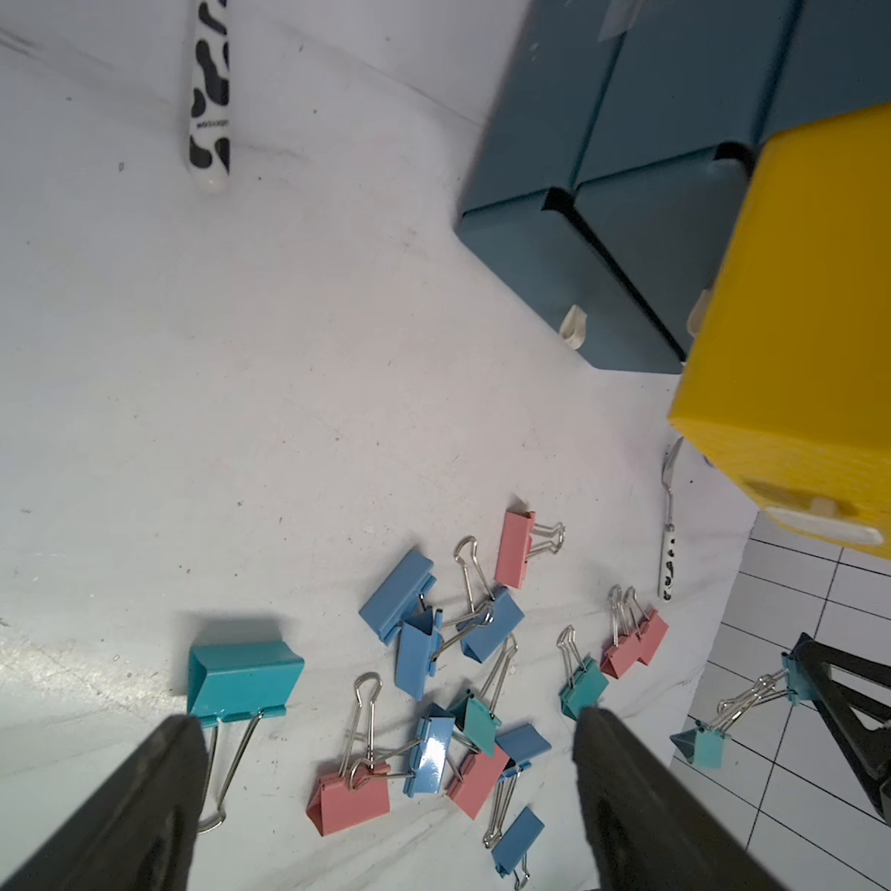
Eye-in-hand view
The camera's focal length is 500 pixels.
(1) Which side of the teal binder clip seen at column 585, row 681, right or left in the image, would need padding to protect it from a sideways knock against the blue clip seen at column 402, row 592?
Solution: Left.
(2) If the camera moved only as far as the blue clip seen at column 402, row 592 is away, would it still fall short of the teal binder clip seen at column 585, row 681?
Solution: Yes.
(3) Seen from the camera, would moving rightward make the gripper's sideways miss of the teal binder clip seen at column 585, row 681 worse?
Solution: No.
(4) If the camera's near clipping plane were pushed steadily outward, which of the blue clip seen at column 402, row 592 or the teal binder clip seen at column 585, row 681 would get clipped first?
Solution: The blue clip.
